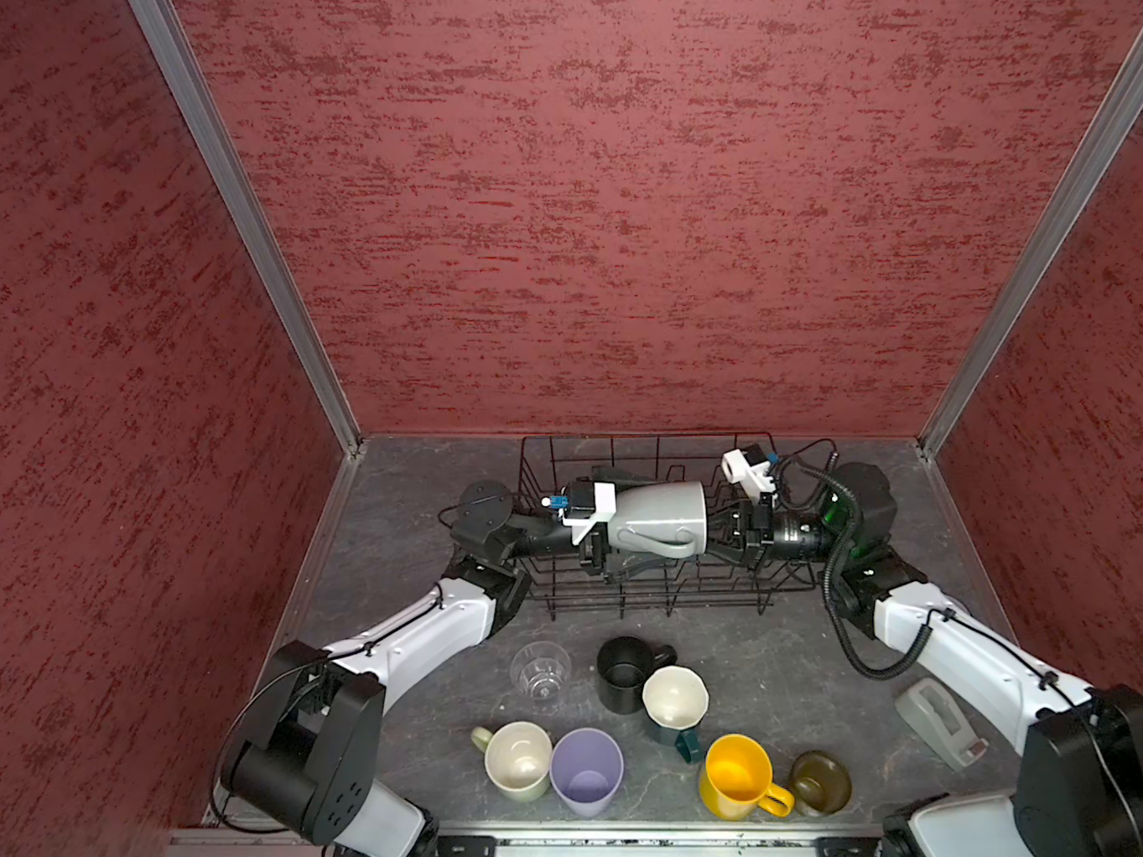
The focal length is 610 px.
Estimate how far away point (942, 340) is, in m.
1.103
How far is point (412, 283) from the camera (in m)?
1.006
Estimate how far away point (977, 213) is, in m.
0.926
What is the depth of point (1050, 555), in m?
0.938
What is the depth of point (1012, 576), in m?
1.036
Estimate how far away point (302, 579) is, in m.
1.079
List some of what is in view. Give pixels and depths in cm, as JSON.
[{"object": "clear glass cup", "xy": [541, 672], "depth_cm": 91.5}]
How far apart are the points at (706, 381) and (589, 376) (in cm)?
22.3
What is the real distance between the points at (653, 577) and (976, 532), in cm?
62.9
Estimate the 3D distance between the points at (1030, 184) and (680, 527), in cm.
77.5
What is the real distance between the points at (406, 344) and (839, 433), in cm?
88.0
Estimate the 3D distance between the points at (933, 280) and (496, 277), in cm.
72.3
